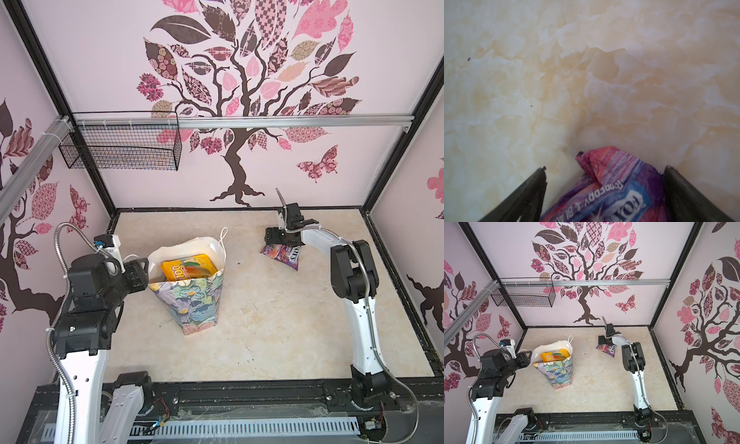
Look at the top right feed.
Query: How far is the purple snack pouch at (616, 190) from where the picture was taken? A rough figure will do. Say it as you would aloud.
Result: three inches
